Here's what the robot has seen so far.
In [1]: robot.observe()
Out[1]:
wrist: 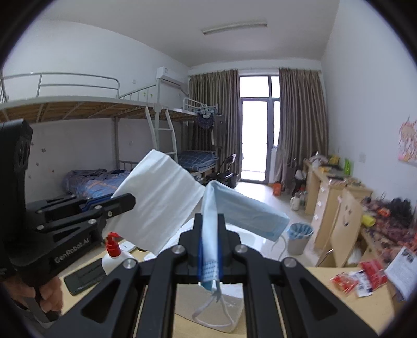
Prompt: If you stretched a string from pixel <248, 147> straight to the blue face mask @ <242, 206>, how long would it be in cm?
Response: 365

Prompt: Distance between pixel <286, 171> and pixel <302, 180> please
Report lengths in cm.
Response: 55

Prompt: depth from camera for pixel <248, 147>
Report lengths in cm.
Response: 361

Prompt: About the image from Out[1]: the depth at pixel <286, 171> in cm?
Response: 297

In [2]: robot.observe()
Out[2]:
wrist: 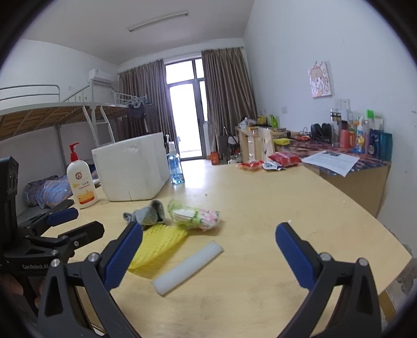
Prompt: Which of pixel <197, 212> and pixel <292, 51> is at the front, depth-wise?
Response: pixel <197, 212>

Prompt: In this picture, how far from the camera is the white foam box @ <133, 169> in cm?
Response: 37

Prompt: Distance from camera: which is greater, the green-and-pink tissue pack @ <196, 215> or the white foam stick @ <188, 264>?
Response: green-and-pink tissue pack

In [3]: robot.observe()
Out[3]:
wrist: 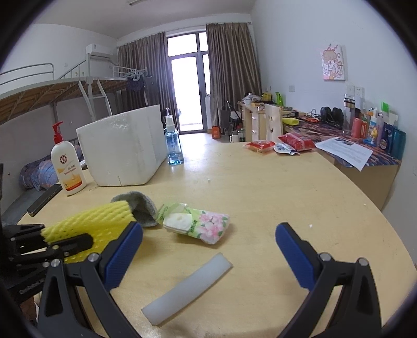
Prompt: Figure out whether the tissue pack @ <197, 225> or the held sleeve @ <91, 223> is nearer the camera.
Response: held sleeve

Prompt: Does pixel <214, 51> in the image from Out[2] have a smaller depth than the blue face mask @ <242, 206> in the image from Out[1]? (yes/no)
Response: No

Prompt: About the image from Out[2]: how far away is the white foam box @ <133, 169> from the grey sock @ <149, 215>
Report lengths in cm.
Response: 16

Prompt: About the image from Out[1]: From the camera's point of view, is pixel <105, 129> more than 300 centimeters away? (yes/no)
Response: No

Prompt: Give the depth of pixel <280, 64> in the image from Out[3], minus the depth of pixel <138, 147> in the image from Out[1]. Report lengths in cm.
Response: -103

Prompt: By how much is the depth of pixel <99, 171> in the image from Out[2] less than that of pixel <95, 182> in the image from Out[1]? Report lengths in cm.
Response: 85

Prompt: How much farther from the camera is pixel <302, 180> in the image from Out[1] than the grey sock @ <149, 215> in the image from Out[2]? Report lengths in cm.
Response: 220

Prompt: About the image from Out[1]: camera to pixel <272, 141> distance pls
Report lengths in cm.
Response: 332

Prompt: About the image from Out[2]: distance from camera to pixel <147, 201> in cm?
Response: 39

